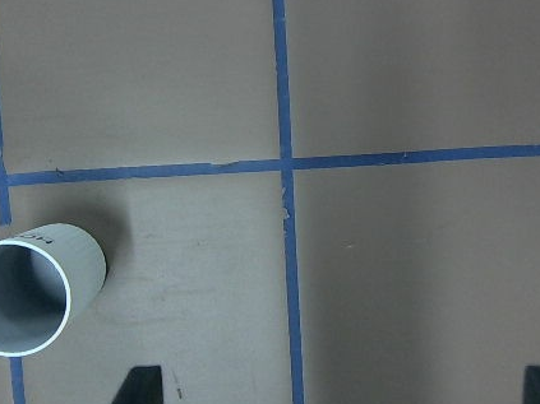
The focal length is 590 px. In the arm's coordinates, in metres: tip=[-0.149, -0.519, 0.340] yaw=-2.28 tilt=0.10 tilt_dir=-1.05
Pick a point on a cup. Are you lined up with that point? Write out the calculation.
Cup: pixel (15, 291)
Going straight down, the gripper lands at: (298, 227)
Gap right in the picture ≈ -0.232 m
Gap up in the picture ≈ -0.045 m
Picture right, in the arm's axes = (cos(yaw), sin(yaw)) = (cos(-2.28), sin(-2.28)) = (-0.651, -0.759)
Picture up, in the arm's axes = (-sin(yaw), cos(yaw)) = (0.759, -0.651)
Move = gap right * picture right + gap up * picture up = -0.232 * (-0.651, -0.759) + (-0.045) * (0.759, -0.651) = (0.117, 0.205) m
Target = tip + move = (-0.149, -0.519) + (0.117, 0.205) = (-0.032, -0.314) m
Distance to move = sqrt(0.117^2 + 0.205^2) = 0.236 m
Lined up (within 0.02 m)? 0.236 >= 0.02, so no
